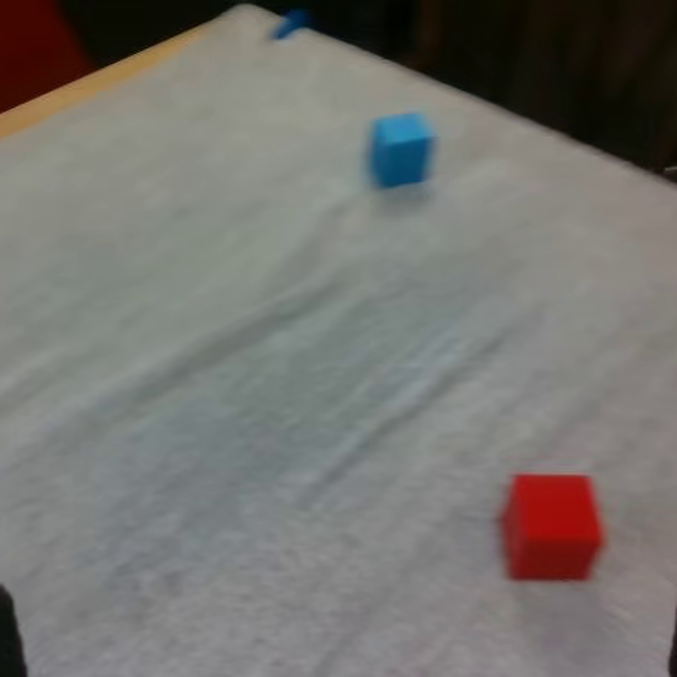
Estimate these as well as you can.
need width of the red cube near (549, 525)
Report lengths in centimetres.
4.9 centimetres
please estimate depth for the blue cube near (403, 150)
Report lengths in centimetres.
64.8 centimetres
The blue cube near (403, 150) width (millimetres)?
47 millimetres
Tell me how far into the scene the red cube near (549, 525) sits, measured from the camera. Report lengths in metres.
0.410 metres
